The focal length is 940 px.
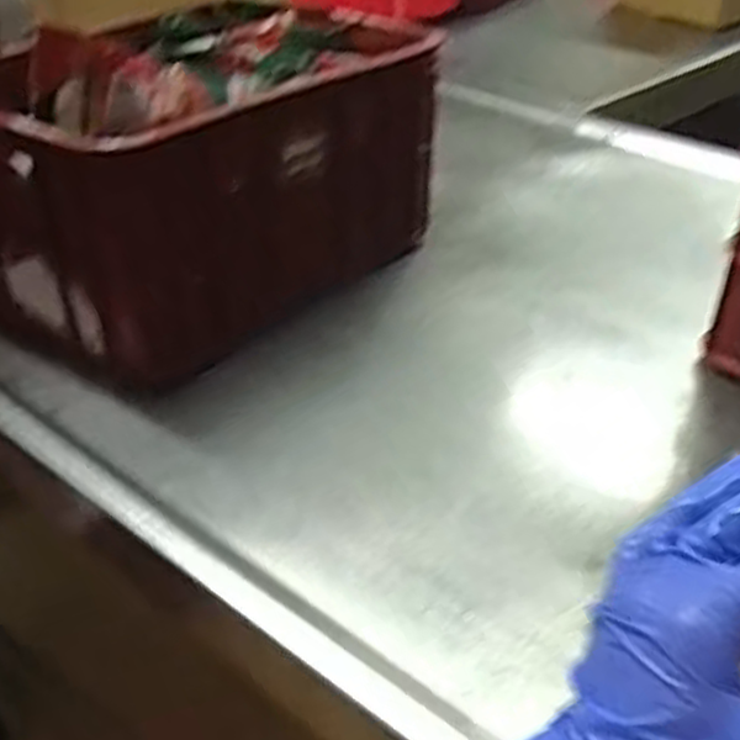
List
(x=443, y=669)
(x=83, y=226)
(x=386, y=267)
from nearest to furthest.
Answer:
1. (x=443, y=669)
2. (x=83, y=226)
3. (x=386, y=267)

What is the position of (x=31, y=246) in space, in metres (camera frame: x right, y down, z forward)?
(-0.367, -0.134, 1.030)

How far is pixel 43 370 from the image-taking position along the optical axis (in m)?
1.02

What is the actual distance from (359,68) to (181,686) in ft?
3.82

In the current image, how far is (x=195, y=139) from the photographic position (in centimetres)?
88.3

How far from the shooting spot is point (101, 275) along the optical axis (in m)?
1.03

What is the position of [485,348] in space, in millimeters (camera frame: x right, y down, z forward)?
(130, -24, 1061)

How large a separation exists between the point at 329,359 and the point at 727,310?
1.348 ft

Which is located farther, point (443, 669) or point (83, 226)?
point (83, 226)

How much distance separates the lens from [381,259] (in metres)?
1.21

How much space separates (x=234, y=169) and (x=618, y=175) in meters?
0.79

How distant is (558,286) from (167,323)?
0.47 metres

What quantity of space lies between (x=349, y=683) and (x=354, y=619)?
52mm

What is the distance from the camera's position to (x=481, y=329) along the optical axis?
1079 mm

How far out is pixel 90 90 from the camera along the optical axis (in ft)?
3.20

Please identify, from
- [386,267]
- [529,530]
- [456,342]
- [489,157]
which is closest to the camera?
[529,530]

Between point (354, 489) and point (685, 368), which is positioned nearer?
point (354, 489)

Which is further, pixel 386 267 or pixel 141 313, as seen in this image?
pixel 386 267

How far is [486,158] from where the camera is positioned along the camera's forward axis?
152.8 cm

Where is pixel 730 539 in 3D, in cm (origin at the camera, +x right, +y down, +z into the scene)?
(11.4, 5.4, 29.5)

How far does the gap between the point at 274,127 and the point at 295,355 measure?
23.7 cm

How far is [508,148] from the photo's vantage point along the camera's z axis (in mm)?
1559

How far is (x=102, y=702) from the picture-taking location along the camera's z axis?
5.551ft
